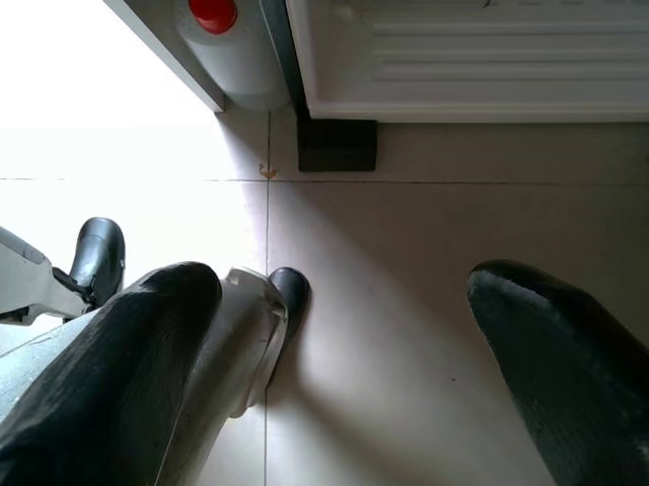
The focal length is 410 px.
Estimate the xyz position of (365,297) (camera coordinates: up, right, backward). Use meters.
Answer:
(-0.089, 0.064, -0.623)

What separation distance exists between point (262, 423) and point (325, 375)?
0.122 m

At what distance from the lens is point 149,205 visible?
2.101 ft

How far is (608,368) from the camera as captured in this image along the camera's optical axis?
2.40 inches

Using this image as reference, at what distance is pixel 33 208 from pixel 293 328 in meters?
0.455

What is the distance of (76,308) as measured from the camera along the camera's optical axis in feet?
1.893

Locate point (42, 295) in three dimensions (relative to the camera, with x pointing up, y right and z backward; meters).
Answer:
(-0.067, -0.336, -0.489)

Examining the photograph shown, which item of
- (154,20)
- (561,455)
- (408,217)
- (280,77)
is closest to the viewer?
(561,455)

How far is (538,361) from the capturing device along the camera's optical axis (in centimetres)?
7.5

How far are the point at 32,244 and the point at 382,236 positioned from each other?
1.812 ft

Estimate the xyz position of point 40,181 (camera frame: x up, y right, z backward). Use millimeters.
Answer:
(91, -449, -649)

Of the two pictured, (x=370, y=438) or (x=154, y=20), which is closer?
(x=154, y=20)

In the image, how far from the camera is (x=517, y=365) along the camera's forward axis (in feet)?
0.273

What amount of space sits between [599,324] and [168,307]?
0.074 m

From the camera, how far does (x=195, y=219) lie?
63.8cm

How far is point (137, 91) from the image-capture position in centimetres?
64.0

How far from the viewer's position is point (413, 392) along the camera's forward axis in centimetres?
61.9

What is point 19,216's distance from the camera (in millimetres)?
652

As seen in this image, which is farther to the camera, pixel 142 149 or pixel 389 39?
pixel 142 149

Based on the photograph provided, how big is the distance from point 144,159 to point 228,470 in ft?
1.641

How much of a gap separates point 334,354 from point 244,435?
0.186m

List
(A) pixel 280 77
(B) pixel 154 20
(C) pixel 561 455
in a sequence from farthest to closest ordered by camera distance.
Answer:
1. (A) pixel 280 77
2. (B) pixel 154 20
3. (C) pixel 561 455
